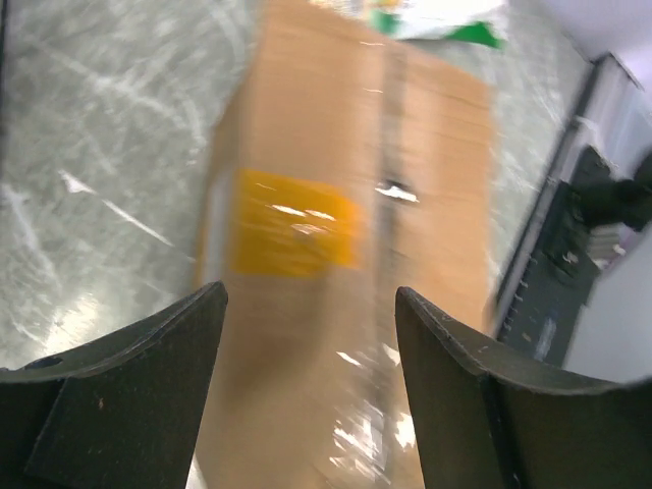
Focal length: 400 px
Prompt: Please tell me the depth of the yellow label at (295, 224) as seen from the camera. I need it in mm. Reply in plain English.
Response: The yellow label at (295, 224) has a depth from the camera of 190 mm.

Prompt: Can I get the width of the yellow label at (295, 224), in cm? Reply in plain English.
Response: Width-wise, the yellow label at (295, 224) comes in at 6.0 cm.

